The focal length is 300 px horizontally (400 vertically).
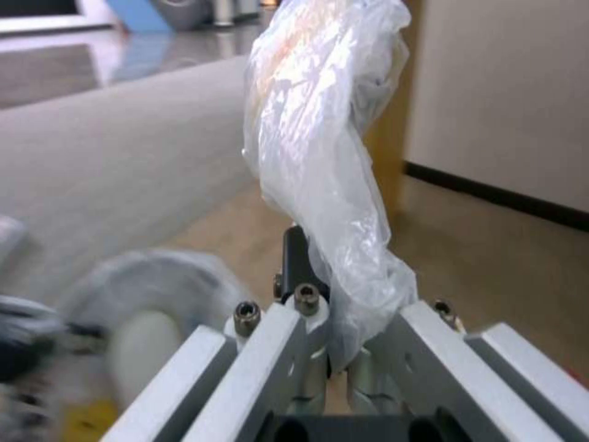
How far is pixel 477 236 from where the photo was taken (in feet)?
3.24

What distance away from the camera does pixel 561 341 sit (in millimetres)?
690

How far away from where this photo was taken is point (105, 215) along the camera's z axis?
1.17 m

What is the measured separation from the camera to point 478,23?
3.385ft

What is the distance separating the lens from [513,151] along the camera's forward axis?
42.27 inches

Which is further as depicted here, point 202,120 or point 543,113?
point 202,120

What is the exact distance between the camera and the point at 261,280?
88.0cm

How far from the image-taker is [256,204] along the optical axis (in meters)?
1.18

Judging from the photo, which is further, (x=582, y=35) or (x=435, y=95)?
(x=435, y=95)

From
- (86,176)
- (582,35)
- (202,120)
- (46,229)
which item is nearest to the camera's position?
(582,35)

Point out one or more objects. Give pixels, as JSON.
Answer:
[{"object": "wad", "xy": [319, 141]}]

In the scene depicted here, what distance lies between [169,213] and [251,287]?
50.6cm

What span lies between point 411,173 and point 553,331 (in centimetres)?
71.1

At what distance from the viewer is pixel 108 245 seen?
1.02 m

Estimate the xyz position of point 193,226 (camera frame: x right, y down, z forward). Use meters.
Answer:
(-0.368, 0.015, 1.094)

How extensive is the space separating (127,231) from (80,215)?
0.26 meters

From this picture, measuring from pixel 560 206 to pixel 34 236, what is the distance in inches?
74.43

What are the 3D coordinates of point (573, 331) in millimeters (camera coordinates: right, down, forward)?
(679, 201, 708)
